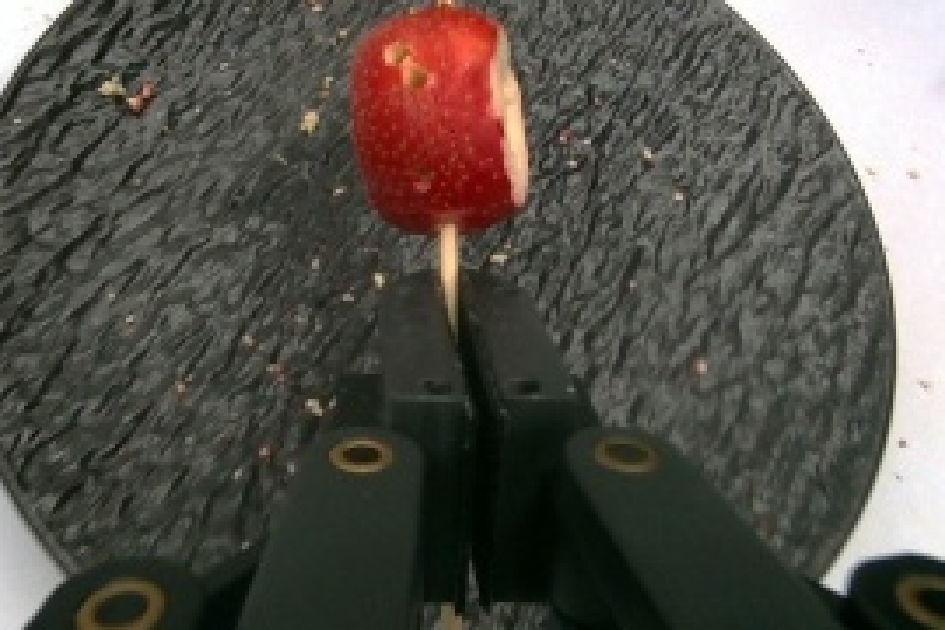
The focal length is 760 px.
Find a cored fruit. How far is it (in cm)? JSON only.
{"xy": [435, 89], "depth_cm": 9.2}
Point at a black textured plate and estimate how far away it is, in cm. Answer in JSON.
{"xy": [183, 253], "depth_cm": 17.2}
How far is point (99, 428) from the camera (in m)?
0.150
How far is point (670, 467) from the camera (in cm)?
6.9
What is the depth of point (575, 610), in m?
0.074
